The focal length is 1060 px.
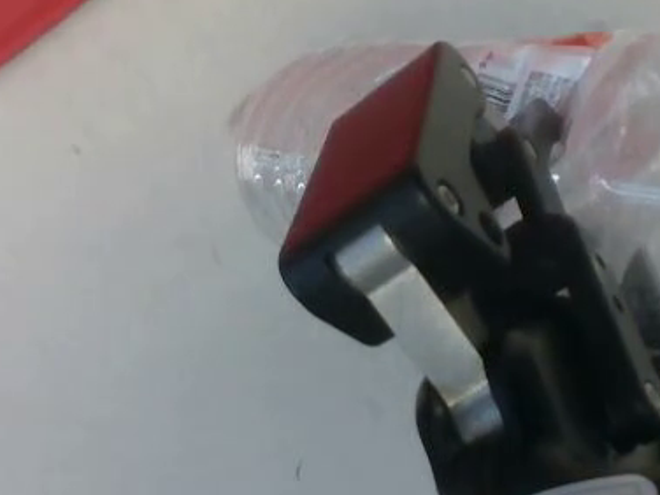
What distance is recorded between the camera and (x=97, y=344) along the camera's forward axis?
620mm

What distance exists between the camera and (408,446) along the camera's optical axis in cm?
63.9

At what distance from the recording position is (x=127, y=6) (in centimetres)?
48.6

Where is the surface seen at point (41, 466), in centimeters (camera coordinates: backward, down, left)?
(-69.3, 14.0, 18.3)

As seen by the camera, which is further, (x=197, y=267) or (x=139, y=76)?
(x=197, y=267)

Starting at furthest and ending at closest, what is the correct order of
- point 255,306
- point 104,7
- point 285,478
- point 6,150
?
point 285,478 → point 255,306 → point 6,150 → point 104,7

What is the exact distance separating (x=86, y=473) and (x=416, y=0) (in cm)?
39.0

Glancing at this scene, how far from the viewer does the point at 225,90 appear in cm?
50.5

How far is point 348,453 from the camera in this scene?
25.61 inches

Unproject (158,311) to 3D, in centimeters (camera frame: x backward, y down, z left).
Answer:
(-59.7, 3.6, 9.4)

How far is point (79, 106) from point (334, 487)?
0.949ft

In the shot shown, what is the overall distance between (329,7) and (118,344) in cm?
24.6

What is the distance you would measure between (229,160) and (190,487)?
0.845 feet

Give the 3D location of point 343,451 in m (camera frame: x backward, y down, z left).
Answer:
(-0.650, 0.126, -0.008)

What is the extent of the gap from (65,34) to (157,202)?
0.093 meters

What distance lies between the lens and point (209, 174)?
1.757 ft

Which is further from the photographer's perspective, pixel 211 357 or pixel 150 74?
pixel 211 357

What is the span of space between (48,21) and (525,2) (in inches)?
8.04

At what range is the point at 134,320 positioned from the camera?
1.982 ft

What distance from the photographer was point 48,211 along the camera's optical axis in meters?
0.564

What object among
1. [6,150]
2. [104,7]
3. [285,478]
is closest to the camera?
[104,7]

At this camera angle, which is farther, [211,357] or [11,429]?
[11,429]

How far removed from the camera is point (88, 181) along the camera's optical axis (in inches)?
21.61
